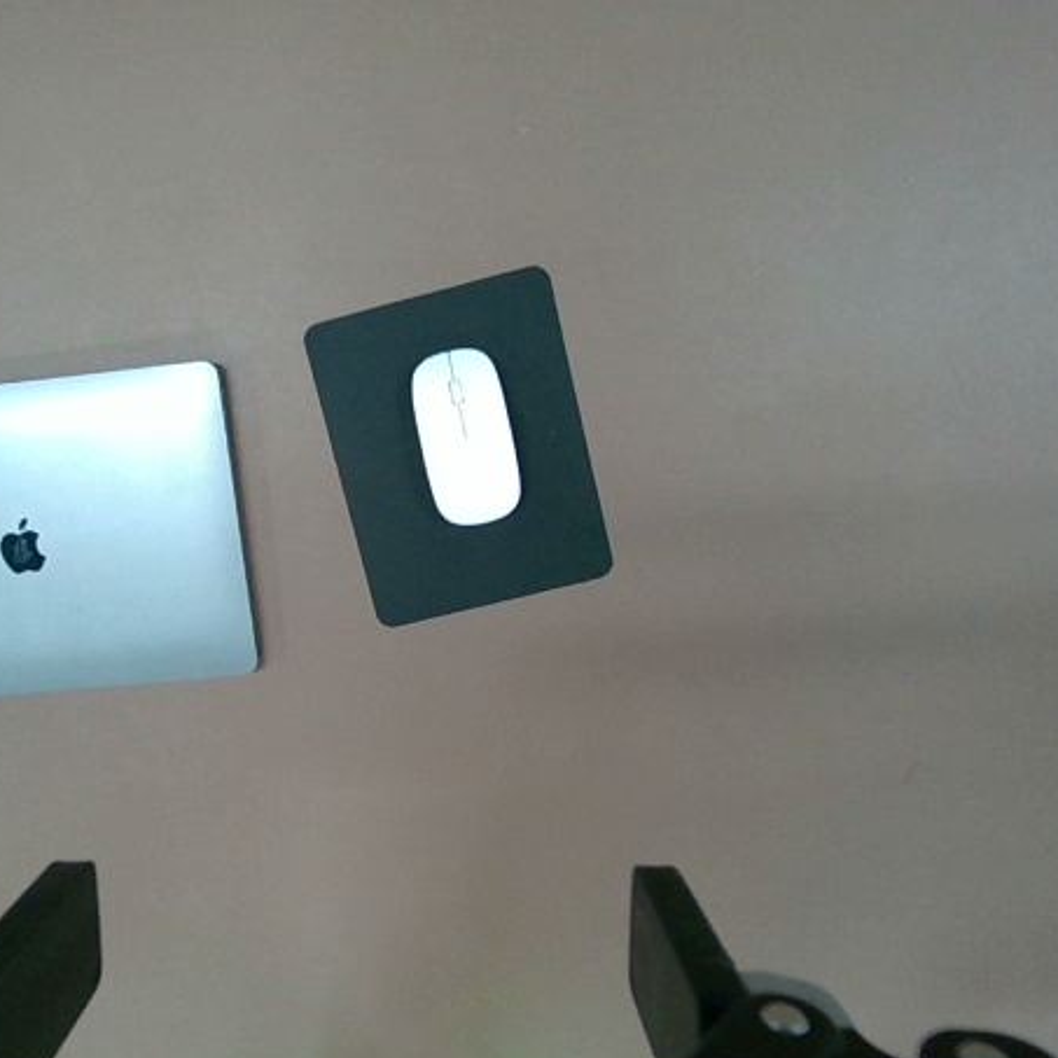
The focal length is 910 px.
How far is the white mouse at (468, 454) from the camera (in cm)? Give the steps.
Physical size ≈ 11.0 cm
Opposite edges: (447, 353), (483, 522)
Size in the image = √((483 − 447)² + (522 − 353)²) = 173 px
Depth = focal length × physical size / size in the image = 910 × 11.0 / 173 = 57.9 cm
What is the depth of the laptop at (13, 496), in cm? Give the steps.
Physical size ≈ 21.0 cm
Opposite edges: (1, 386), (35, 692)
Size in the image = √((35 − 1)² + (692 − 386)²) = 308 px
Depth = focal length × physical size / size in the image = 910 × 21.0 / 308 = 62.0 cm
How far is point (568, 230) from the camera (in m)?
0.57
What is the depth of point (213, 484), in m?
0.60
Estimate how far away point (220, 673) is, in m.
0.62
